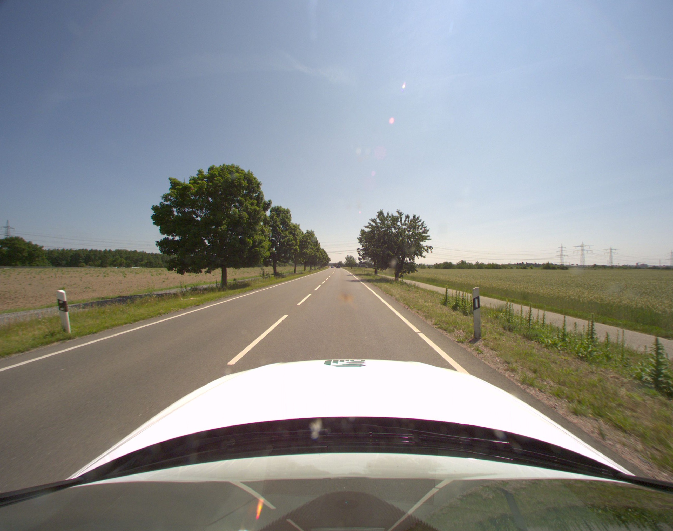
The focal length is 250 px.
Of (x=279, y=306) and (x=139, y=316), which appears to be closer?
(x=139, y=316)

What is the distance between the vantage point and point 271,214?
33.5 m

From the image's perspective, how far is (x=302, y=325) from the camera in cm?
658

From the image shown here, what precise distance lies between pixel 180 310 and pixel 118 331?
3.16 m

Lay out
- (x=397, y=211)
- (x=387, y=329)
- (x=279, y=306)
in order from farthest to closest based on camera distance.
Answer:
(x=397, y=211) → (x=279, y=306) → (x=387, y=329)

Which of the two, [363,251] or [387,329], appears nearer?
[387,329]

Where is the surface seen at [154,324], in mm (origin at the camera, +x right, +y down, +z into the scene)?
(-4984, 1590, 6702)

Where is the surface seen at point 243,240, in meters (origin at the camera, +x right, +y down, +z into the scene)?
(-6.99, -1.62, 17.94)

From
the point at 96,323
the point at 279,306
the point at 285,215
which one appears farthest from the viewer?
the point at 285,215

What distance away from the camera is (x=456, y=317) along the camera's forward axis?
742 cm

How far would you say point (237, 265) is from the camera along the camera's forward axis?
60.8ft

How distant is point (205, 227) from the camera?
15.8 metres

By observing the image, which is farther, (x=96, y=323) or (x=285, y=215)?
(x=285, y=215)

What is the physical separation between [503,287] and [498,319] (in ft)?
45.4

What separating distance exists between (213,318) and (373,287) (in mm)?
11635

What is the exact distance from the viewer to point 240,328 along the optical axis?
6242 millimetres

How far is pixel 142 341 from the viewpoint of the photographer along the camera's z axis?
5246mm

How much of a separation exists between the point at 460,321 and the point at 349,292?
319 inches

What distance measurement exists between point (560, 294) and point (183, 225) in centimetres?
2446

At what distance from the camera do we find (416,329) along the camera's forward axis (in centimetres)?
581

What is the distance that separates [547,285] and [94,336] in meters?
24.3

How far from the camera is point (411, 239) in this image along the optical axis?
94.9 ft

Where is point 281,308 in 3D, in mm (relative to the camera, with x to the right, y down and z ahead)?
(-2135, 1578, 8987)
